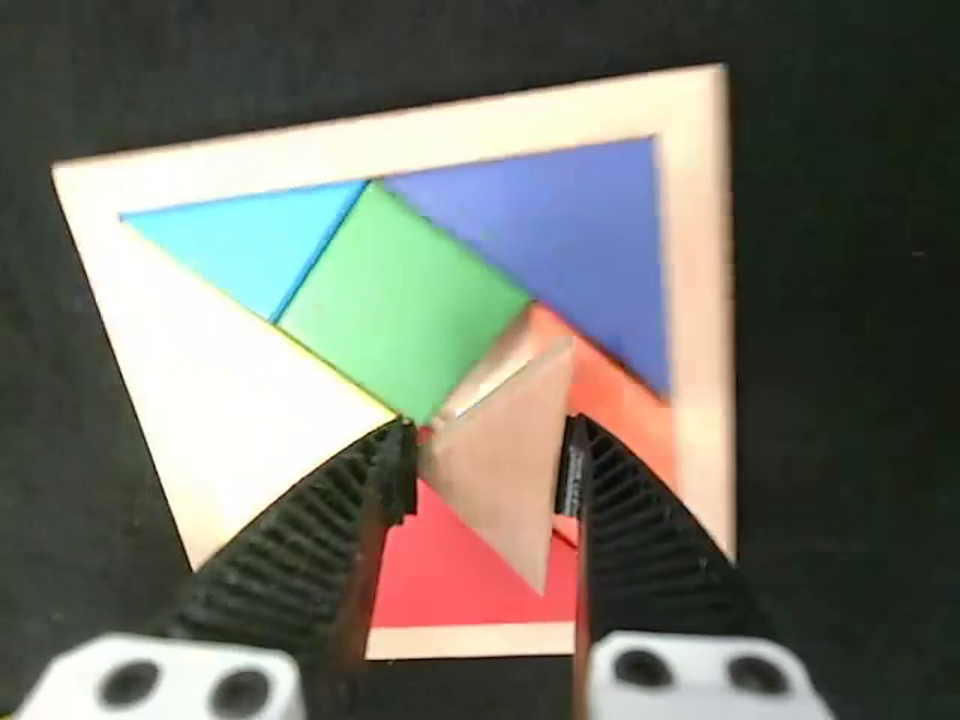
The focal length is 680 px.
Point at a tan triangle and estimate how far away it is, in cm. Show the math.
Pixel: (503, 488)
Edges: (422, 449), (556, 465)
Span in pixels = √((556 − 422)² + (465 − 449)²) = 135 px
Real span ≈ 2.6 cm
Distance = focal length × real span ÷ span in pixels = 680 × 2.6 ÷ 135 = 13.1 cm
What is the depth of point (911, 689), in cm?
16.7
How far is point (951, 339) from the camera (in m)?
0.133
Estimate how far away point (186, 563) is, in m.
0.173
